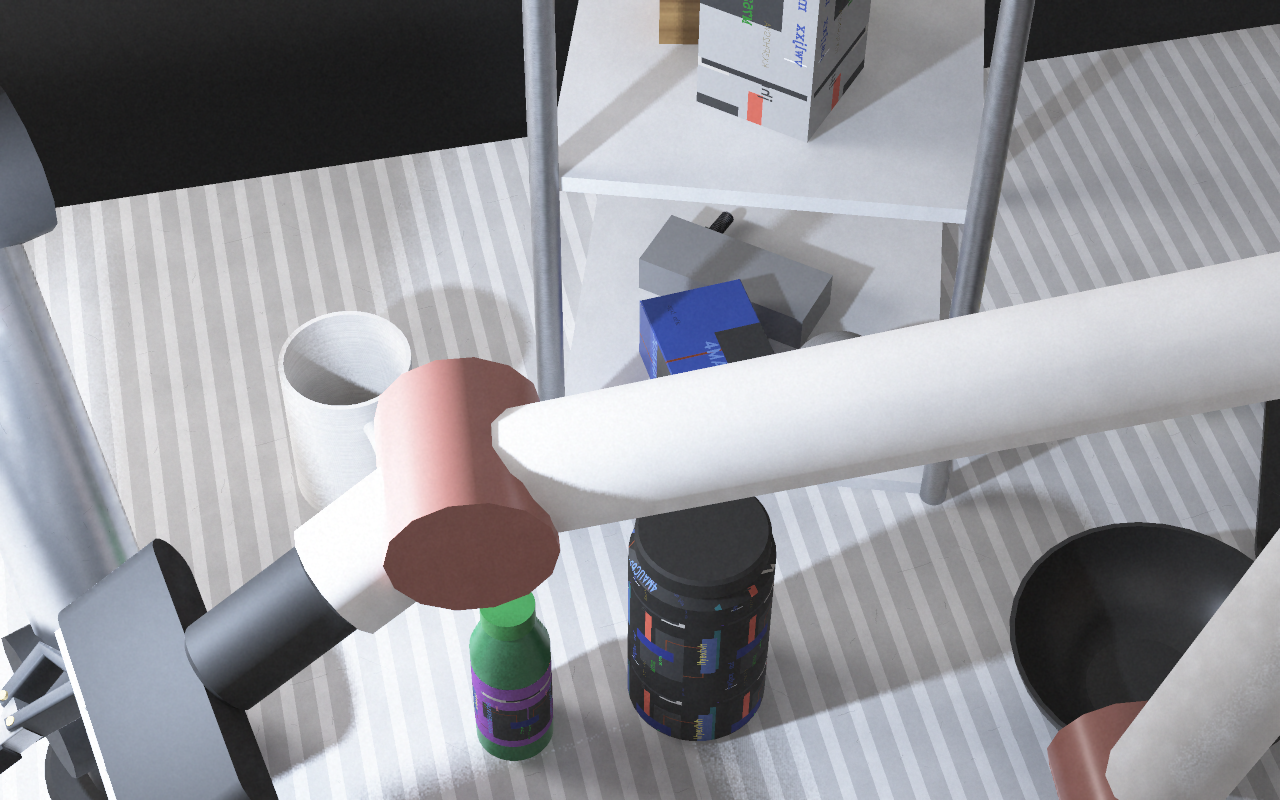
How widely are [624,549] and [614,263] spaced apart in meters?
0.234

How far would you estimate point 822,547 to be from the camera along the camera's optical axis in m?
1.373

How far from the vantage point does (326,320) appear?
1352 mm

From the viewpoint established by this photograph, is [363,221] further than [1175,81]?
No

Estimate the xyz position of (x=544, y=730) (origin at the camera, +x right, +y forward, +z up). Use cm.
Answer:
(-5.4, 126.4, -18.7)

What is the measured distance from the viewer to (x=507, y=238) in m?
1.545

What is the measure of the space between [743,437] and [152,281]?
2.427ft

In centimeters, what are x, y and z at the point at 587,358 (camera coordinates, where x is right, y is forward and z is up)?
(-3.4, 145.8, 2.7)

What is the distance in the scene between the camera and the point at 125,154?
167.5cm

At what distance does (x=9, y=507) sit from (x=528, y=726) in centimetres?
32.4

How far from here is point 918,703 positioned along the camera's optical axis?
4.263 ft

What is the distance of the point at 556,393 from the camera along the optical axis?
1355mm

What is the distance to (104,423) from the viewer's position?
56.41 inches

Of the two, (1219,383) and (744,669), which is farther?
(744,669)

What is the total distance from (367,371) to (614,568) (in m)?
0.197

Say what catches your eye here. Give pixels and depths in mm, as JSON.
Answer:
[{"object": "mug", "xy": [337, 376], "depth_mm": 1391}, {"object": "block", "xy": [725, 258], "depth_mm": 1480}]

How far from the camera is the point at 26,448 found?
1059mm

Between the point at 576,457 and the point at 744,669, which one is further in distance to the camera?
the point at 744,669
